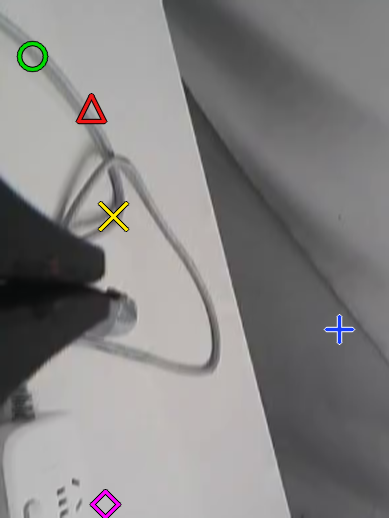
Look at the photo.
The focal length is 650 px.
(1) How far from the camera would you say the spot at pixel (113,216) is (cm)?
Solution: Roughly 53.5cm
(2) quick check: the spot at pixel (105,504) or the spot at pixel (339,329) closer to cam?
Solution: The spot at pixel (105,504)
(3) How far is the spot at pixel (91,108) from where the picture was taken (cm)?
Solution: Roughly 53.5cm
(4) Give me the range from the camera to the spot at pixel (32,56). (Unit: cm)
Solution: Roughly 47.9cm
